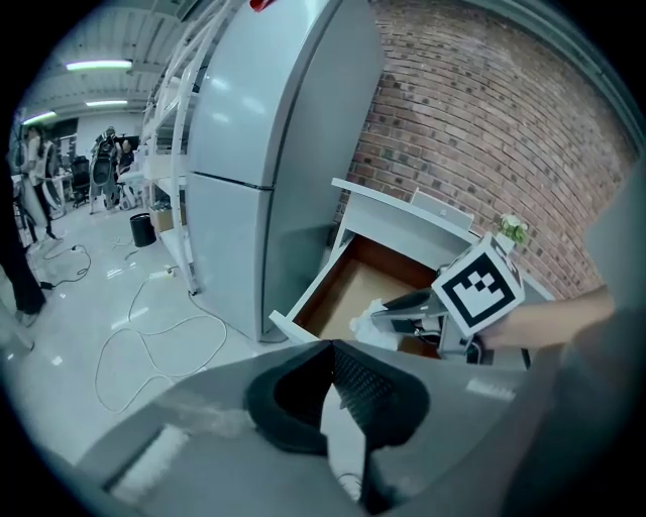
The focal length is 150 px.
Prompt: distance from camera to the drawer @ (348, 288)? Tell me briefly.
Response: The drawer @ (348, 288) sits about 39.0 cm away.

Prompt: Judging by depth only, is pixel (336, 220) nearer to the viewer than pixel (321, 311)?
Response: no

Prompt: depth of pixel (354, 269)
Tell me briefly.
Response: Pixel (354, 269) sits about 42.4 cm away.

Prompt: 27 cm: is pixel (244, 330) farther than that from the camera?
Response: yes

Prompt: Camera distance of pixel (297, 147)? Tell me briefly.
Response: Around 33.4 cm.

